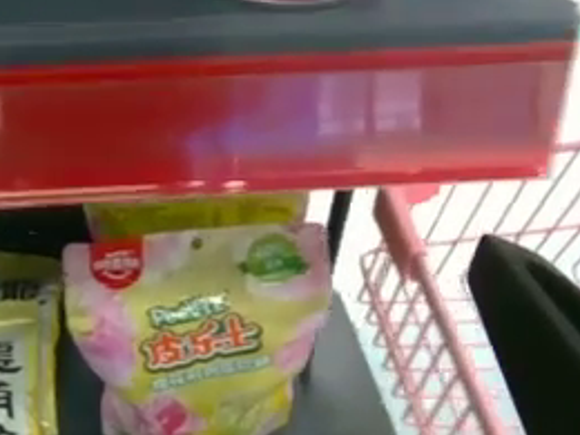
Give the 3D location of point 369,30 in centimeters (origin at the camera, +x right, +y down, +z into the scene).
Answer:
(2.0, -5.1, 21.6)

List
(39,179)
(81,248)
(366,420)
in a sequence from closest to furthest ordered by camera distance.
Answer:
(39,179), (81,248), (366,420)

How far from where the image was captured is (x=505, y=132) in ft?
0.766

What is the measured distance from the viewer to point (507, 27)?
0.732 ft

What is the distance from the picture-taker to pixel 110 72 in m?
0.200

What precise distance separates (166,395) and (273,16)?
1.108ft

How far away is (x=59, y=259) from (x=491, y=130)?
507 millimetres

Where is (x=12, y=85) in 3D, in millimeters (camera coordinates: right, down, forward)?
(-76, -37, 193)

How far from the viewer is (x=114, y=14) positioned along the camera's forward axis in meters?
0.205

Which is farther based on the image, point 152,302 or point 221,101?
point 152,302

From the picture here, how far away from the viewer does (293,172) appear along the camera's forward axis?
22.1 centimetres

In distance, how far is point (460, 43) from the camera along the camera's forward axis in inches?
8.70

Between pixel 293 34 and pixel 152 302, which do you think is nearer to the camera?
pixel 293 34

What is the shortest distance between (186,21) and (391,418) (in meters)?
1.074

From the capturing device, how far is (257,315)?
475 mm

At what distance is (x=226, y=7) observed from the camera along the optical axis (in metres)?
0.214

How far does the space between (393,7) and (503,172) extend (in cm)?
5.9

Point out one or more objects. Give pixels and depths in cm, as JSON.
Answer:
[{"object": "yellow pouch", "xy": [201, 337], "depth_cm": 47.3}]
